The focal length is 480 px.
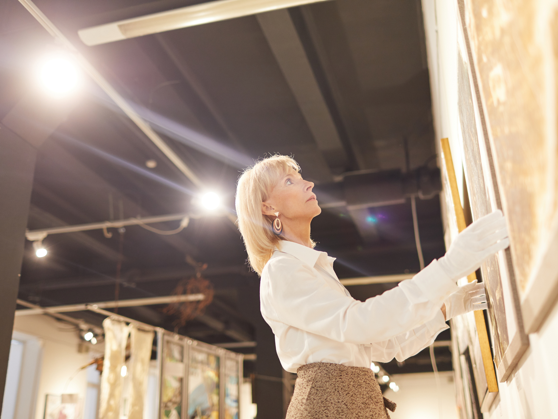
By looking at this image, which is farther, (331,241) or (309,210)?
(331,241)

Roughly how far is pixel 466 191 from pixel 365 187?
2.59 m

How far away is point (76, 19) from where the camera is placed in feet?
9.77

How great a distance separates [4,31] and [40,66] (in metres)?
0.31

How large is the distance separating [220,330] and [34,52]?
35.9 feet

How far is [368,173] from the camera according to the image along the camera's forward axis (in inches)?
176

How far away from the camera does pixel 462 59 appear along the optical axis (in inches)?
50.3

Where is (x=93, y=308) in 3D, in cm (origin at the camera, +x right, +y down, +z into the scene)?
(-275, 147, 718)

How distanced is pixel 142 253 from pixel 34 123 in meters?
4.89

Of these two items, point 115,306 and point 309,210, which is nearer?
point 309,210

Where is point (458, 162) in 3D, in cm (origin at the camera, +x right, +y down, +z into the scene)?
(79, -21, 209)

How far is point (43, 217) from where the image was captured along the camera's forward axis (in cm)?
625

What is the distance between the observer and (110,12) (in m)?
2.92

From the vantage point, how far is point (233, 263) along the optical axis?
7.77 meters

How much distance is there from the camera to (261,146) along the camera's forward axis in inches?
190

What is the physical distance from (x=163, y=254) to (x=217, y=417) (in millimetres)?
2673

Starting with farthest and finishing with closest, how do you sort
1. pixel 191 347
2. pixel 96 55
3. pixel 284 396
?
1. pixel 284 396
2. pixel 191 347
3. pixel 96 55

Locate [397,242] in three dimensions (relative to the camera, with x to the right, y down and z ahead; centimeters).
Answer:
(179, 50, 719)

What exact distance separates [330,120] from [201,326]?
394 inches

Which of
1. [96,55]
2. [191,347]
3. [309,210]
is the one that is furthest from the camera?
[191,347]

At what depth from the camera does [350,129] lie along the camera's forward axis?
455 centimetres

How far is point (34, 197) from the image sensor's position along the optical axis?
5849 millimetres
